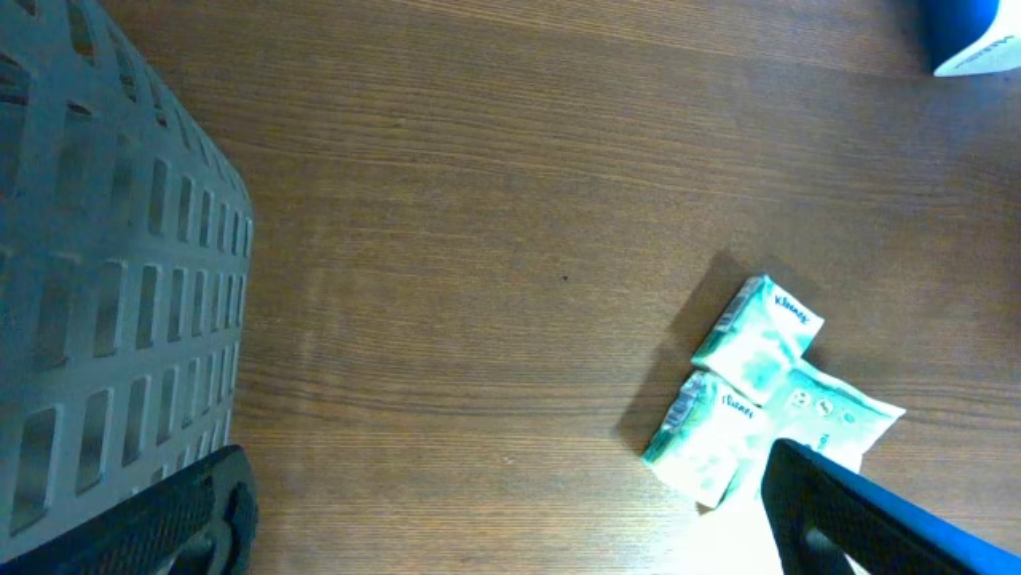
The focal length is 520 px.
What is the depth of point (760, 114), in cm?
38.2
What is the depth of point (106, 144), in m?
0.13
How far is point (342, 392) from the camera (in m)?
0.33
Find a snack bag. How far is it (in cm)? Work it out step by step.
Position in the image: (760, 337)
Edges: (727, 381), (791, 295)
Size in pixels = √((791 − 727)² + (381 − 295)²) = 107 px
Actual size ≈ 7.2 cm
Depth = focal length × actual size ÷ size in pixels = 520 × 7.2 ÷ 107 = 35.0 cm
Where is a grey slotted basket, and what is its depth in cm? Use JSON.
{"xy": [125, 206], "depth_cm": 14.8}
